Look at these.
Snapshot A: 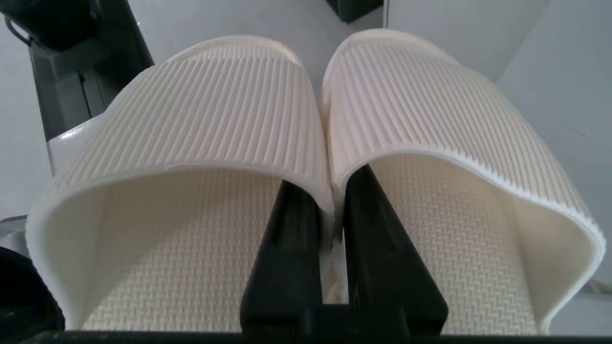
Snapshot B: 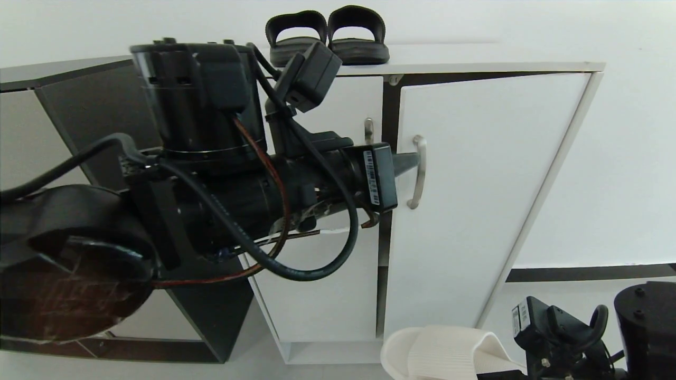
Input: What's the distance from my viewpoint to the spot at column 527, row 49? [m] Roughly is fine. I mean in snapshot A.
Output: 0.36 metres
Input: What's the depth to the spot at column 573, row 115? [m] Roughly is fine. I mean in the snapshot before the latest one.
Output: 0.35 metres
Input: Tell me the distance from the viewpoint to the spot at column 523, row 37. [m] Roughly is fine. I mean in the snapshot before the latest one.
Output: 0.35 metres
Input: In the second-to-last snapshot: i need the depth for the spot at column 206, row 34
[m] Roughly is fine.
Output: 1.05 metres
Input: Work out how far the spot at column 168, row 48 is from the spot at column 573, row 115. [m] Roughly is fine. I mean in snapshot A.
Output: 1.12 metres
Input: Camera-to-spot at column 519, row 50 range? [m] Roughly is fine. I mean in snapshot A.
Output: 0.37 metres
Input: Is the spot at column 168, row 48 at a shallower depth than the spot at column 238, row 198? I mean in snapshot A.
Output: nope
